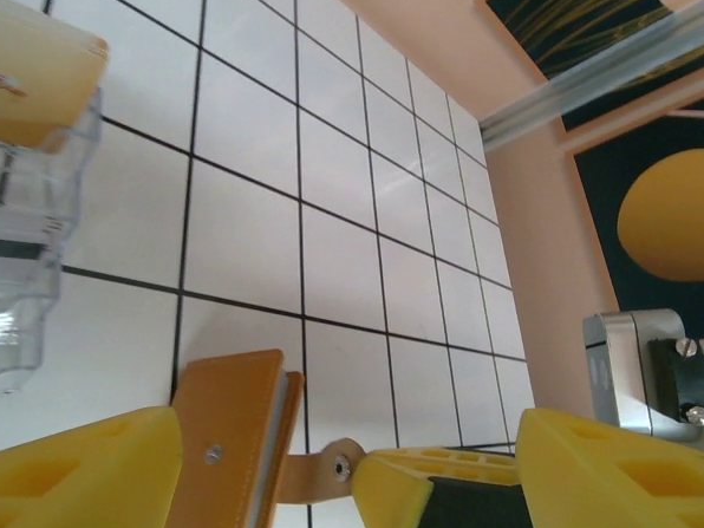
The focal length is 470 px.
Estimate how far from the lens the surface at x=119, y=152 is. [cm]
28.0
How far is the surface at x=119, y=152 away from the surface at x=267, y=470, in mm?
205
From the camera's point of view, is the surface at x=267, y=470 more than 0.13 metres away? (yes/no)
Yes.
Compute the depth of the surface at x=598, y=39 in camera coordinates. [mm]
672
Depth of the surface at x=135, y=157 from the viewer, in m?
0.287
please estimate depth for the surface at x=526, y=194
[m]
0.764
